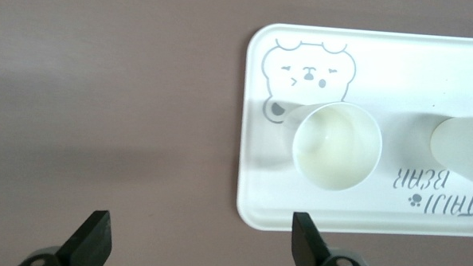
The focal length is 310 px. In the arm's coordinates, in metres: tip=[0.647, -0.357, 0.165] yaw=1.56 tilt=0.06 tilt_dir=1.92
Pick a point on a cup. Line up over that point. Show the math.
Cup: pixel (335, 140)
Spot straight below the gripper: (202, 158)
Gap right in the image ≈ 0.147 m
Gap up in the image ≈ 0.016 m
Image right, in the arm's axes = (cos(yaw), sin(yaw)) = (cos(1.56), sin(1.56)) = (0.011, 1.000)
Image up, in the arm's axes = (-sin(yaw), cos(yaw)) = (-1.000, 0.011)
Move = gap right × image right + gap up × image up = 0.147 × (0.011, 1.000) + 0.016 × (-1.000, 0.011) = (-0.014, 0.147) m
Target = tip + move = (0.647, -0.357) + (-0.014, 0.147) = (0.633, -0.210) m
Distance to move = √((-0.014)² + 0.147²) = 0.148 m
Lined up to begin with (within 0.02 m)? 0.148 ≥ 0.02, so no
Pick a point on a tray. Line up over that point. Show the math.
Tray: pixel (412, 80)
Spot straight below the gripper: (202, 158)
Gap right in the image ≈ 0.234 m
Gap up in the image ≈ 0.081 m
Image right, in the arm's axes = (cos(yaw), sin(yaw)) = (cos(1.56), sin(1.56)) = (0.011, 1.000)
Image up, in the arm's axes = (-sin(yaw), cos(yaw)) = (-1.000, 0.011)
Move = gap right × image right + gap up × image up = 0.234 × (0.011, 1.000) + 0.081 × (-1.000, 0.011) = (-0.078, 0.235) m
Target = tip + move = (0.647, -0.357) + (-0.078, 0.235) = (0.569, -0.122) m
Distance to move = √((-0.078)² + 0.235²) = 0.248 m
Lined up to begin with (within 0.02 m)? 0.248 ≥ 0.02, so no
